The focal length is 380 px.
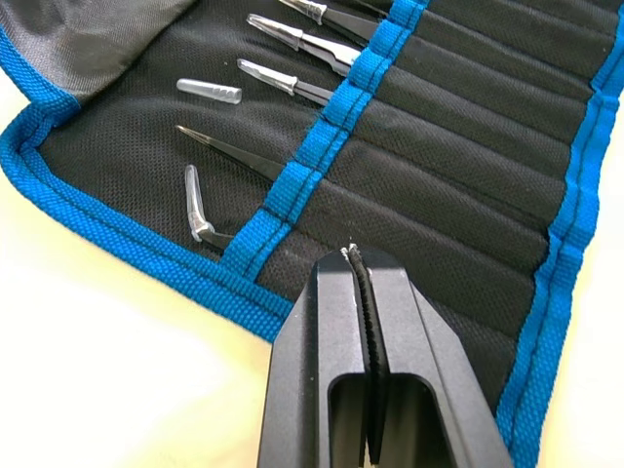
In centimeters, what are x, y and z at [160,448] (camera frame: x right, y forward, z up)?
(-3.8, 9.4, -5.4)

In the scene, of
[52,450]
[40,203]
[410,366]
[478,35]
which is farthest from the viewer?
[478,35]

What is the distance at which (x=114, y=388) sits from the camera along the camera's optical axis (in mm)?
100

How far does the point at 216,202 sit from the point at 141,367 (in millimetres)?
52

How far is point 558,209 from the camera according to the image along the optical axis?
0.123 m

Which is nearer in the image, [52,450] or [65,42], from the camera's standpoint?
[52,450]

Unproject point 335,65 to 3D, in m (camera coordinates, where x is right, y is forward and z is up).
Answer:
(0.009, 0.146, 0.063)

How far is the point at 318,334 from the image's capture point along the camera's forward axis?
0.063 meters

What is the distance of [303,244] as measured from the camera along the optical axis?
0.379 feet

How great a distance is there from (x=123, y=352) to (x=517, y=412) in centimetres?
10.6

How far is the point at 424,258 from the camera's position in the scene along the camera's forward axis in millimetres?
114

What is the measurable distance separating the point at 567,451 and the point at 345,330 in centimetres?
7.9

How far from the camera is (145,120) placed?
0.427 ft

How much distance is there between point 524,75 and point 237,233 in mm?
128

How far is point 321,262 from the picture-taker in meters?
0.082

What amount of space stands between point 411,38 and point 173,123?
0.098 meters

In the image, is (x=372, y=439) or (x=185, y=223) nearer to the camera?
(x=372, y=439)

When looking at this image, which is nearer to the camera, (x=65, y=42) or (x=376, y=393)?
(x=376, y=393)

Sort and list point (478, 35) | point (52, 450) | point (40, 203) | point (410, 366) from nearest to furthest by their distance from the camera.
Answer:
point (410, 366)
point (52, 450)
point (40, 203)
point (478, 35)

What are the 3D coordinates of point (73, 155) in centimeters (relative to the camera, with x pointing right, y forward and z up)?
(-7.8, 12.5, 2.5)

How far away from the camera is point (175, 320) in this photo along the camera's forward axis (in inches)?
4.25

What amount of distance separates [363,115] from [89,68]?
0.323 feet

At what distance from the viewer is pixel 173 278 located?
0.357ft
